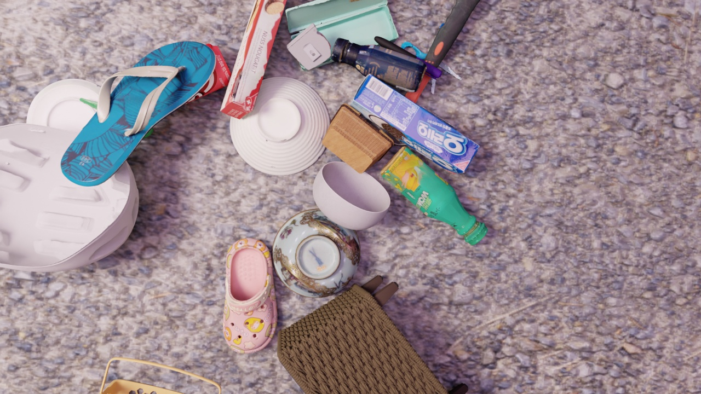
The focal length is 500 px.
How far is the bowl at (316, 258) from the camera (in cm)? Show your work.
Edges: (315, 208), (315, 297)
Real size ≈ 15.1 cm
Apparent size = 297 − 208 = 89 px
Distance = focal length × real size ÷ apparent size = 500 × 15.1 ÷ 89 = 84.8 cm
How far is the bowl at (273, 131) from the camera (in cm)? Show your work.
Edges: (229, 124), (329, 124)
Real size ≈ 17.2 cm
Apparent size = 329 − 229 = 100 px
Distance = focal length × real size ÷ apparent size = 500 × 17.2 ÷ 100 = 86.0 cm
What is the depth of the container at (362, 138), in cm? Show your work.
Edges: (331, 120), (380, 159)
Real size ≈ 10.8 cm
Apparent size = √((380 − 331)² + (159 − 120)²) = 63 px
Distance = focal length × real size ÷ apparent size = 500 × 10.8 ÷ 63 = 85.7 cm
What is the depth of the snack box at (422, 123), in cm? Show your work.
Edges: (357, 90), (470, 161)
Real size ≈ 22.8 cm
Apparent size = √((470 − 357)² + (161 − 90)²) = 133 px
Distance = focal length × real size ÷ apparent size = 500 × 22.8 ÷ 133 = 85.7 cm
